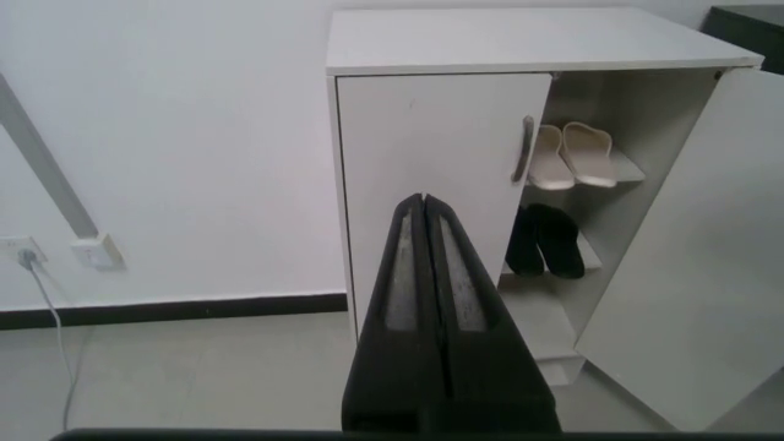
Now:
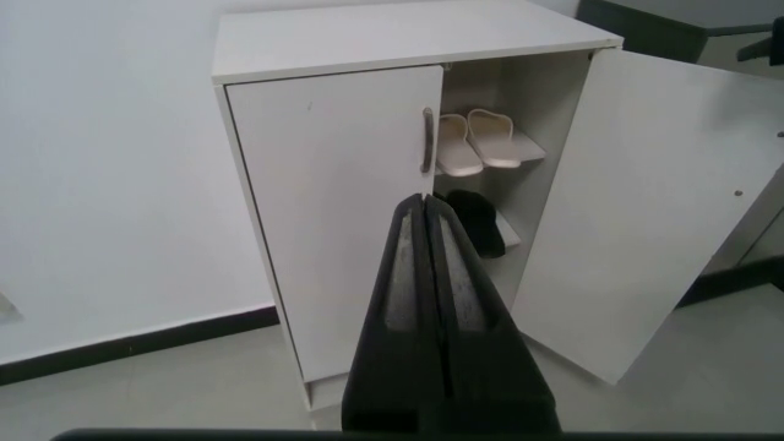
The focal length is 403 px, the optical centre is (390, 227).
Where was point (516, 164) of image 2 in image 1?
[611, 184]
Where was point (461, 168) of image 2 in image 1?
[551, 181]
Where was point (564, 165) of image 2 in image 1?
[666, 191]
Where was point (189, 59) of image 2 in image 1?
[298, 50]
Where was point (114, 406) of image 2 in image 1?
[188, 361]
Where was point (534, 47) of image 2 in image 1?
[656, 61]
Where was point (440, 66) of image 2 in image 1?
[549, 75]
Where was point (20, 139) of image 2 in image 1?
[148, 111]
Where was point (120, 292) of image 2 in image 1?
[206, 258]
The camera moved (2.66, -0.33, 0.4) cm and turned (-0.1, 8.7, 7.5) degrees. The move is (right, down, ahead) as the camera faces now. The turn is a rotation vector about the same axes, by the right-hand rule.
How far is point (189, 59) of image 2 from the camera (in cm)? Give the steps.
Same point in image 1: (298, 50)
Lens distortion: small
With the camera's turn undone = (298, 50) rotated by (0.1, -8.7, -7.5) degrees = (207, 58)
Shift in x = 207 − 189 = 18 px
Pixels from centre = 207 − 390 = -183 px
Depth = (focal length × move right − pixels from centre × move ahead) ÷ shift = (403 × 2.66 − (-183) × 0.4) ÷ 18 = (1071.98 − (-73.2)) ÷ 18 = 1145.18 ÷ 18 = 63.6 cm
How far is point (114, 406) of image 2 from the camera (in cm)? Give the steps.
Same point in image 1: (188, 361)
Lens distortion: small
With the camera's turn undone = (188, 361) rotated by (0.1, -8.7, -7.5) degrees = (127, 404)
Shift in x = 127 − 114 = 13 px
Pixels from centre = 127 − 390 = -263 px
Depth = (focal length × move right − pixels from centre × move ahead) ÷ shift = (403 × 2.66 − (-263) × 0.4) ÷ 13 = (1071.98 − (-105.2)) ÷ 13 = 1177.18 ÷ 13 = 90.6 cm
